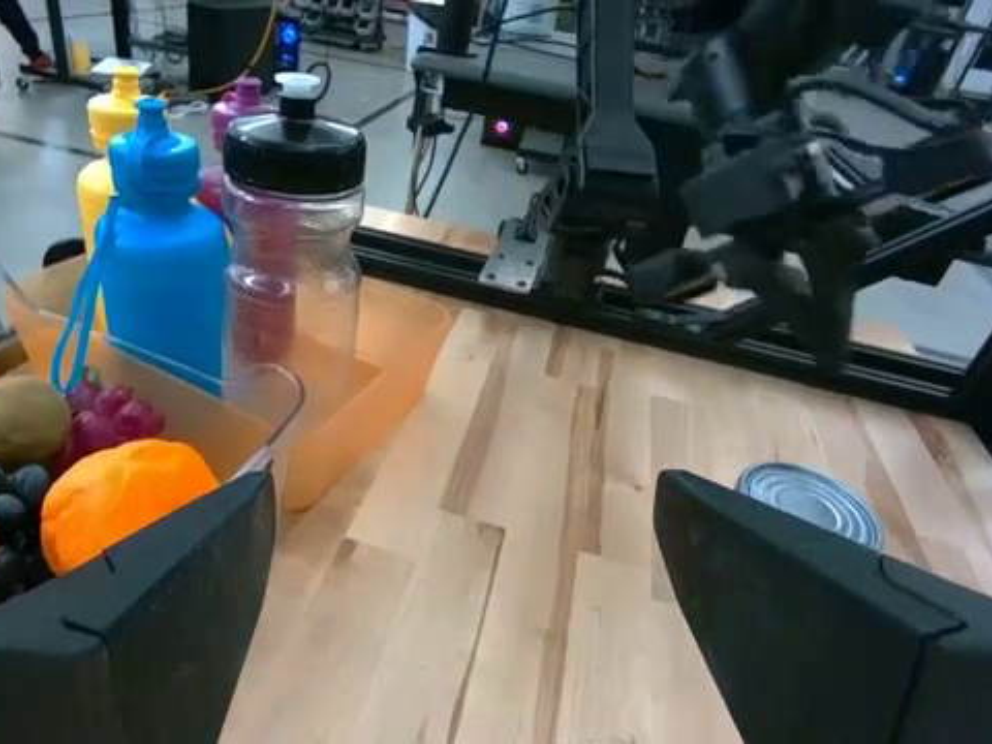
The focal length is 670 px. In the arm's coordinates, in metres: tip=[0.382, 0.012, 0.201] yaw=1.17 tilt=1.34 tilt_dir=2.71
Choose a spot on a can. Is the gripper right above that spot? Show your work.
Can: pixel (807, 499)
Spot straight below the gripper: below the picture
Offset right in the picture ≈ 0.259 m
Offset up in the picture ≈ 0.223 m
Picture right, in the arm's axes = (cos(yaw), sin(yaw)) = (cos(1.17), sin(1.17)) = (0.390, 0.921)
Picture up, in the arm's axes = (-sin(yaw), cos(yaw)) = (-0.921, 0.390)
Move = offset right · picture right + offset up · picture up = 0.259 · (0.390, 0.921) + 0.223 · (-0.921, 0.390) = (-0.104, 0.326) m
Target = tip + move = (0.382, 0.012) + (-0.104, 0.326) = (0.278, 0.338) m
Distance to move = √((-0.104)² + 0.326²) = 0.342 m
Lined up (within 0.02 m)? 0.342 ≥ 0.02, so no
